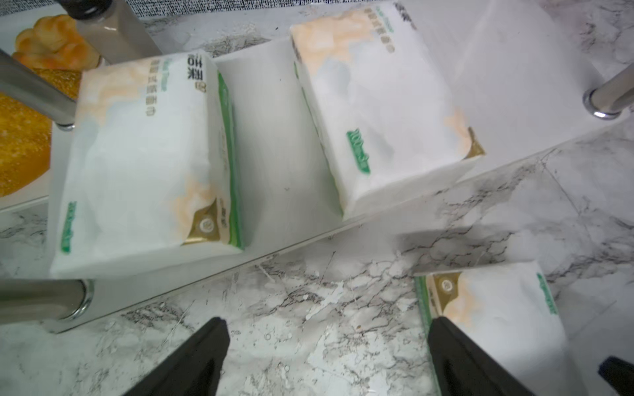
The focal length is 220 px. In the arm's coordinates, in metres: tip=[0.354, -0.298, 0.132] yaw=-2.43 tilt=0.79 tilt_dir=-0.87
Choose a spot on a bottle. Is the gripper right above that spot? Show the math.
Bottle: pixel (111, 28)
Going straight down, the gripper lands at: (322, 301)
Gap right in the image ≈ -0.209 m
Gap up in the image ≈ 0.241 m
Image right, in the arm's axes = (cos(yaw), sin(yaw)) = (cos(-2.43), sin(-2.43)) = (-0.757, -0.653)
Image up, in the arm's axes = (-sin(yaw), cos(yaw)) = (0.653, -0.757)
Move = gap right · image right + gap up · image up = -0.209 · (-0.757, -0.653) + 0.241 · (0.653, -0.757) = (0.316, -0.046) m
Target = tip + move = (0.354, -0.298) + (0.316, -0.046) = (0.670, -0.344) m
Distance to move = √(0.316² + (-0.046)²) = 0.319 m
Lined up (within 0.02 m)? 0.319 ≥ 0.02, so no
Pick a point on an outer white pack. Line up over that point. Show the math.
Outer white pack: pixel (148, 211)
Going straight down, the gripper lands at: (322, 301)
Gap right in the image ≈ -0.095 m
Gap up in the image ≈ 0.051 m
Image right, in the arm's axes = (cos(yaw), sin(yaw)) = (cos(-2.43), sin(-2.43)) = (-0.757, -0.653)
Image up, in the arm's axes = (-sin(yaw), cos(yaw)) = (0.653, -0.757)
Move = gap right · image right + gap up · image up = -0.095 · (-0.757, -0.653) + 0.051 · (0.653, -0.757) = (0.105, 0.023) m
Target = tip + move = (0.354, -0.298) + (0.105, 0.023) = (0.459, -0.275) m
Distance to move = √(0.105² + 0.023²) = 0.107 m
Lined up before moving (within 0.02 m)? 0.107 ≥ 0.02, so no
